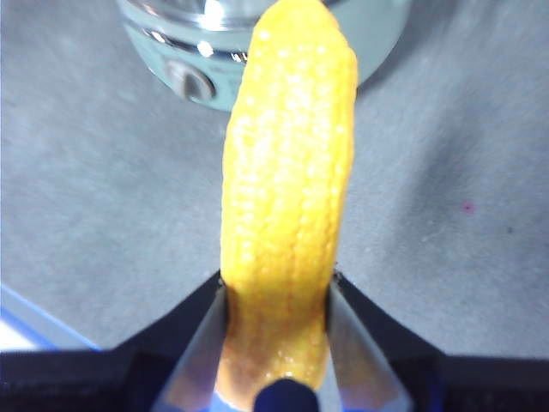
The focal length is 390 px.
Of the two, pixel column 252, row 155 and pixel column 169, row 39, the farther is pixel column 169, row 39.
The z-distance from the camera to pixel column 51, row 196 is 37.3 cm.
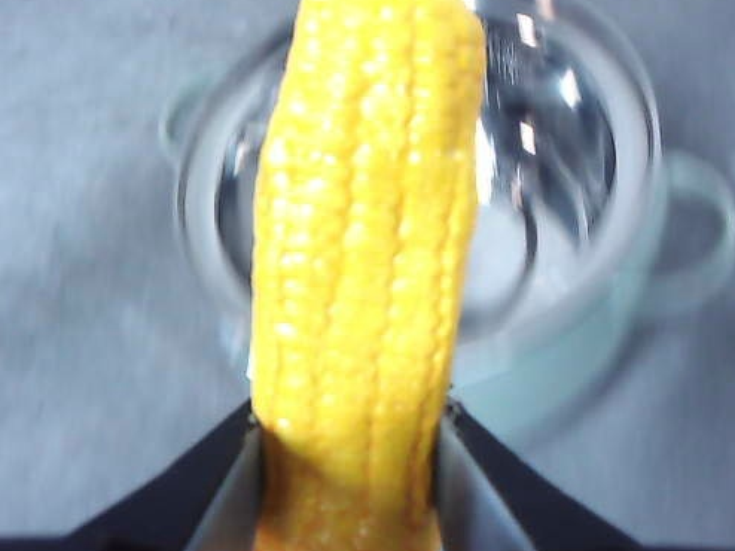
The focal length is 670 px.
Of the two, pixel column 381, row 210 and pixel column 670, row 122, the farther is pixel column 670, row 122.
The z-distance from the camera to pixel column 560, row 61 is 34.0 cm.
